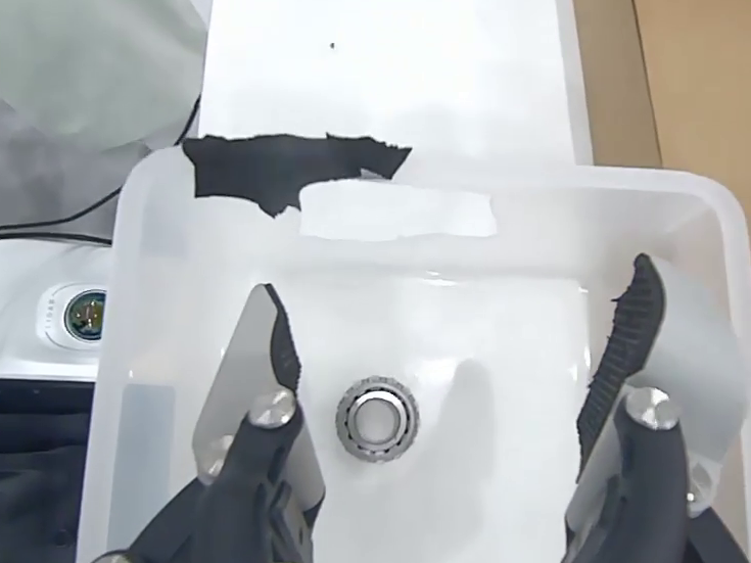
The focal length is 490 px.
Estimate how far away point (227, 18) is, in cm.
26.9
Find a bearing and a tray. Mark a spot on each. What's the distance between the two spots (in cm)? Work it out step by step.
Bearing: pixel (375, 420), depth ≈ 21.8 cm
Tray: pixel (520, 177), depth ≈ 15.9 cm
Gap in the image plane ≈ 11.0 cm
Depth gap = 21.8 - 15.9 = 5.9 cm
Straight-line distance = √(gap in the image plane² + depth gap²) = √(11.0² + 5.9²) = 12.5 cm
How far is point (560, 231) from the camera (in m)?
0.199
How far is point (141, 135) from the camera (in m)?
0.517
